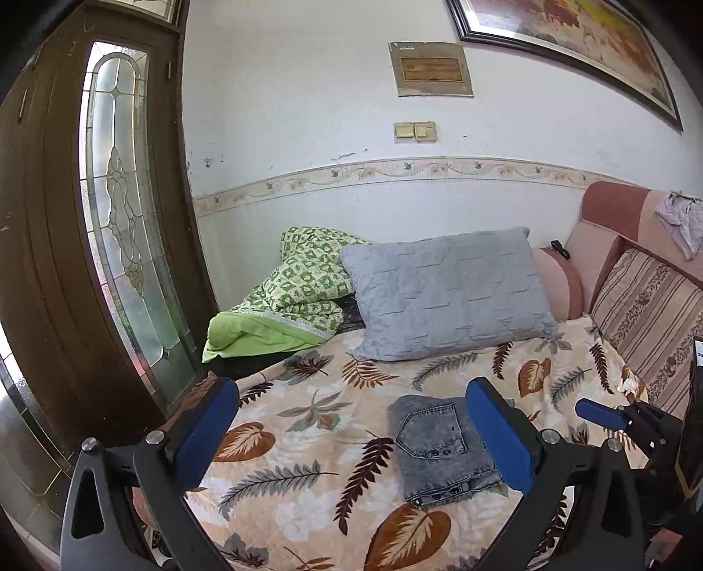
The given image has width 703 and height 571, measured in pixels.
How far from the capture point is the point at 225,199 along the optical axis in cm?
113.8

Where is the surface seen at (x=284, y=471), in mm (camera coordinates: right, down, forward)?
(-127, 331, 439)

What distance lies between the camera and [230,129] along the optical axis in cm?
98.6

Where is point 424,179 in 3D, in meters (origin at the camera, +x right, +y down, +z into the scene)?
(0.304, -0.499, 0.990)

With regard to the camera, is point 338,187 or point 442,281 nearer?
point 442,281

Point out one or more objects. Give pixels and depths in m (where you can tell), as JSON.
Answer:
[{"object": "green patterned blanket", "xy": [299, 293], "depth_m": 0.824}, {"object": "striped cushion", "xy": [650, 316]}, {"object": "leaf-patterned bedspread", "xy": [307, 439], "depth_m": 0.509}, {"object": "grey quilted pillow", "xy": [443, 290], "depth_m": 0.765}]

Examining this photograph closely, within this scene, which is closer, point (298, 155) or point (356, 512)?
point (356, 512)

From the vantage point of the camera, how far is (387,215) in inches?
42.18

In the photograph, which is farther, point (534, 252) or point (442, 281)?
point (534, 252)

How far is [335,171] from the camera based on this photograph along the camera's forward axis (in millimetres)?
1030

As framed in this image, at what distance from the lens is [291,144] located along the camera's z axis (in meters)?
1.003

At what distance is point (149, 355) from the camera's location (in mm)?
828

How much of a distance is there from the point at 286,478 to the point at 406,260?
66.9cm

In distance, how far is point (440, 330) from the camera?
2.376 ft

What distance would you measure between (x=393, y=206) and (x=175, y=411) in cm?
127.9

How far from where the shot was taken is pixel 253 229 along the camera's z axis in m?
1.181

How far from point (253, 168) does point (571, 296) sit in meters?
1.453

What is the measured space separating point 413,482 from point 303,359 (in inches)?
20.03
